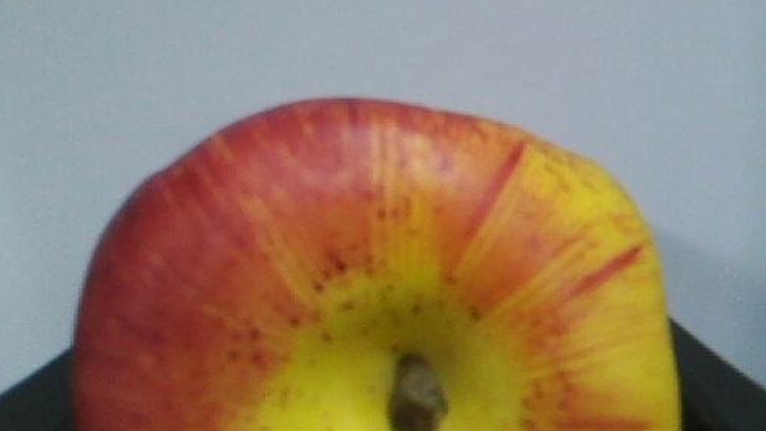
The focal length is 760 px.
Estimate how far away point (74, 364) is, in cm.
7.6
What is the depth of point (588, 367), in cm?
7.5
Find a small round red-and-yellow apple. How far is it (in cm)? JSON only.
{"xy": [373, 316], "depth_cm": 6.8}
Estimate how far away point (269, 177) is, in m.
0.075
